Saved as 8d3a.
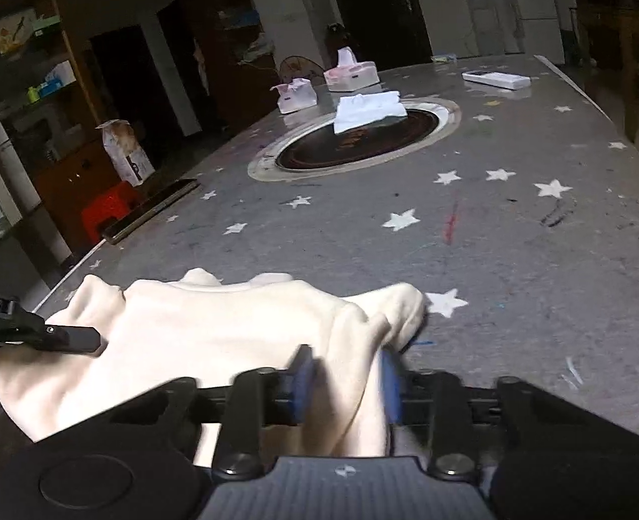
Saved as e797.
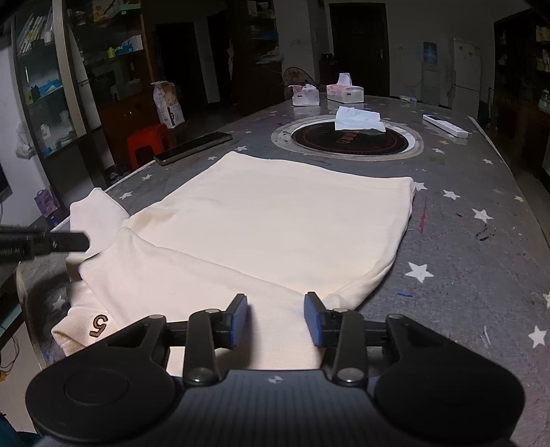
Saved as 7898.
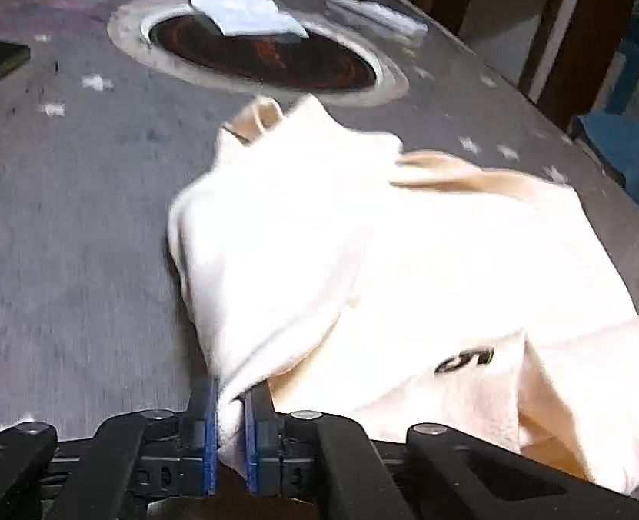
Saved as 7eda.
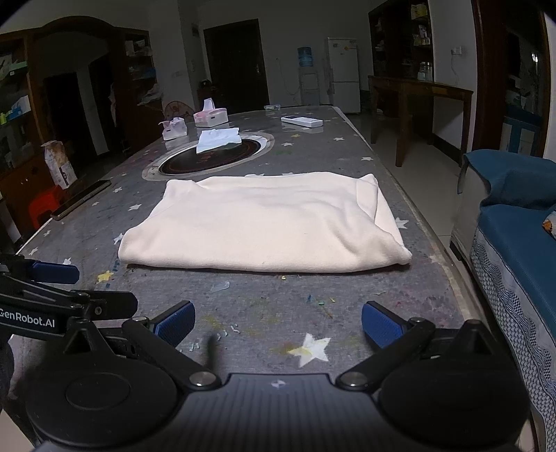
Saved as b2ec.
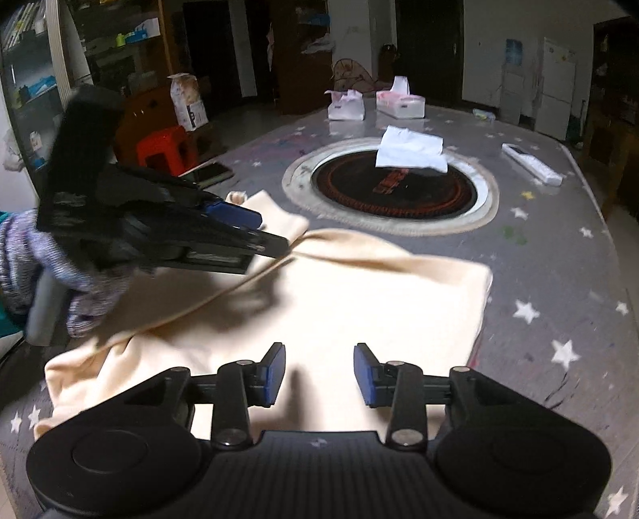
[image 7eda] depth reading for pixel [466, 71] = 1.46 meters
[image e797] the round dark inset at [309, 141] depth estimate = 0.46 meters
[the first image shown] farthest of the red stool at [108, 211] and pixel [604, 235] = the red stool at [108, 211]
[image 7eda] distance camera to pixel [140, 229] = 0.25 meters
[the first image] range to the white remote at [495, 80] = 0.52 meters
